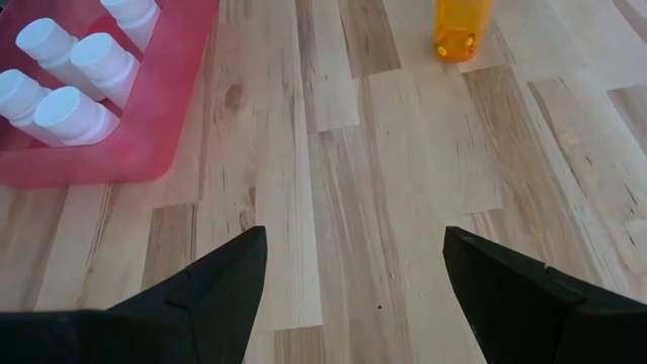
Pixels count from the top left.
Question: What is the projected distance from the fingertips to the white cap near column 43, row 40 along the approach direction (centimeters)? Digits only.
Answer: 20.2

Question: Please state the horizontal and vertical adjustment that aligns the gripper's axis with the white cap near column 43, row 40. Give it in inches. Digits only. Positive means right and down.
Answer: [-9.9, -2.8]

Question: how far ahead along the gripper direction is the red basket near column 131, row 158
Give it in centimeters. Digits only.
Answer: 14.0

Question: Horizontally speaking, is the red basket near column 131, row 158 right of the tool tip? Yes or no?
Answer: no

